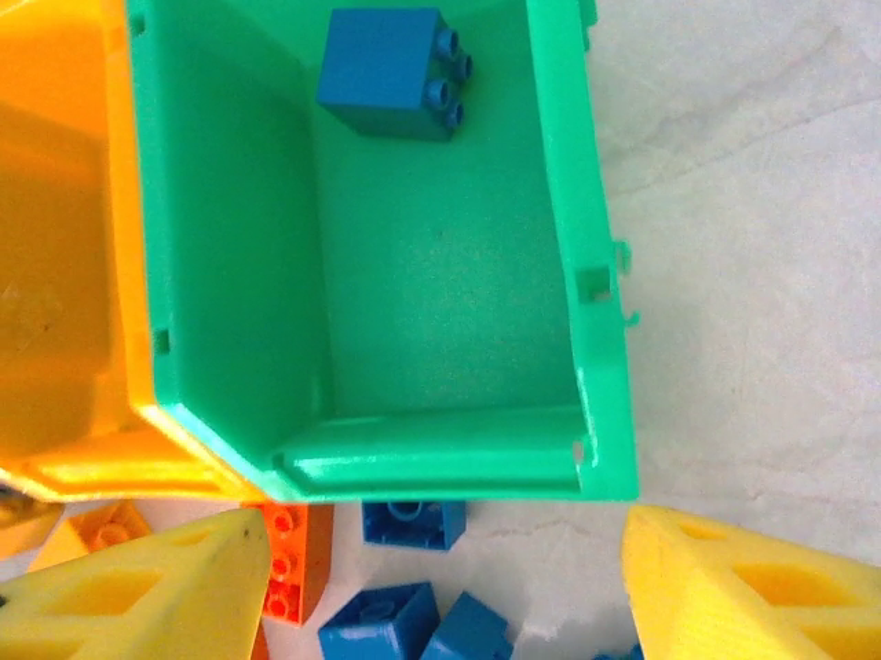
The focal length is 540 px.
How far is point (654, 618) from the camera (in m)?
0.080
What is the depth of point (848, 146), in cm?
15.6
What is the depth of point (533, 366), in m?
0.185
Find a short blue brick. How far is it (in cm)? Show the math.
Pixel: (395, 69)
Edges: (323, 65), (468, 77)
Apparent size = √((468 - 323)² + (77 - 65)²) = 145 px
True size ≈ 4.9 cm
Distance = focal length × true size / apparent size = 540 × 4.9 / 145 = 18.2 cm
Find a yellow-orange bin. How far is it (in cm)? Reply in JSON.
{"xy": [80, 415], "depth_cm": 23.4}
